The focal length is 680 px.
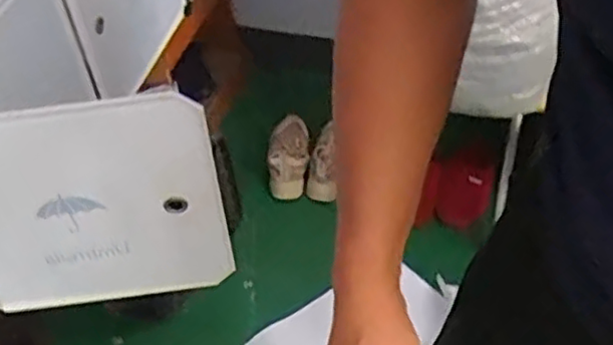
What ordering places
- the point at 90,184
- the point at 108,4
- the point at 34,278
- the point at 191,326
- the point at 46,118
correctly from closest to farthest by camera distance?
the point at 46,118 → the point at 90,184 → the point at 34,278 → the point at 108,4 → the point at 191,326

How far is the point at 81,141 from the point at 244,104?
1.356 metres

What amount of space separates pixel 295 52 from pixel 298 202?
0.600 metres

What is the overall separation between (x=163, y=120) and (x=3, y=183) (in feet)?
0.669

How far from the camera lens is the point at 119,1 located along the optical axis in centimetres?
116.6

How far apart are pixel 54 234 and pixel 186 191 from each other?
17.6 cm

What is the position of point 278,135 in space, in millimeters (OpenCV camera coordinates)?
(-75, -97, 1802)

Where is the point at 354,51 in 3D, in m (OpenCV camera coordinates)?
(0.030, -0.077, 0.431)

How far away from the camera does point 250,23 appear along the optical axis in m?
1.977

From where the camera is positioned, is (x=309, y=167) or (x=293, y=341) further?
(x=309, y=167)

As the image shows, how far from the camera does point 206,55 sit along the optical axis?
6.173 ft

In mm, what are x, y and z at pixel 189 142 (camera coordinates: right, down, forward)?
(-133, -33, 767)

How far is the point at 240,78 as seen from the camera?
2.029 meters

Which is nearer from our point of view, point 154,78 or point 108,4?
point 108,4

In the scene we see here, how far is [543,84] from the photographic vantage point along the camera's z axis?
1240mm

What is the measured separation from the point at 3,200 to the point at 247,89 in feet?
4.358

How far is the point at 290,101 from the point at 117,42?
105.5cm

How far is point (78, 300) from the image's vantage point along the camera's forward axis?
0.954 meters

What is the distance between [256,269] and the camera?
66.69 inches

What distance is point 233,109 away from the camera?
205.8 cm

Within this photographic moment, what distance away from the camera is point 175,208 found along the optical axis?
0.840 metres

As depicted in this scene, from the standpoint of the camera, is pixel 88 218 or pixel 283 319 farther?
pixel 283 319

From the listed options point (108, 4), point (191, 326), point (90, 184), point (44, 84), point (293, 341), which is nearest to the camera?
point (90, 184)
